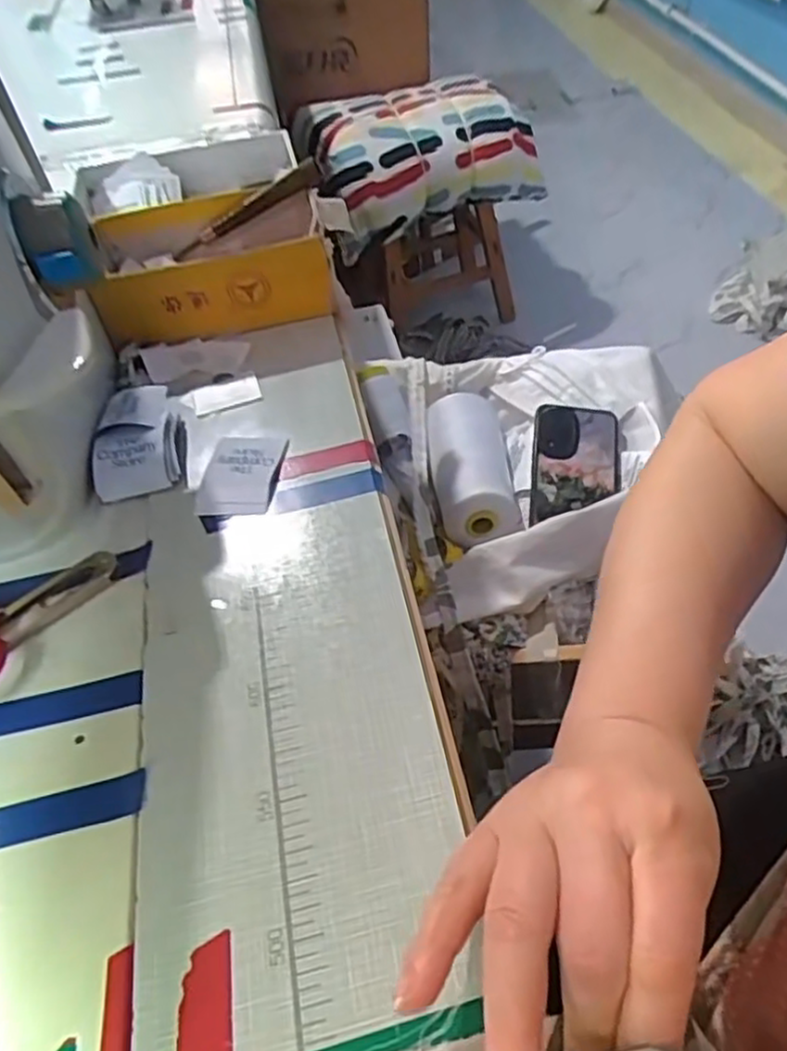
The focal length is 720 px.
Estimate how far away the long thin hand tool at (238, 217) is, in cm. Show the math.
Edge pixels: (173, 255), (321, 174)
Actual span parallel to the image plane ~ 11.4 cm
Apparent span = sqrt((321 - 173)**2 + (255 - 174)**2) = 169 px
Depth = focal length * actual span / apparent span = 720 * 11.4 / 169 = 48.6 cm
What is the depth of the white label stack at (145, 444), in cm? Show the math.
Edge pixels: (138, 386), (138, 497)
Actual span parallel to the image plane ~ 6.1 cm
Apparent span = 497 - 386 = 111 px
Depth = focal length * actual span / apparent span = 720 * 6.1 / 111 = 39.6 cm
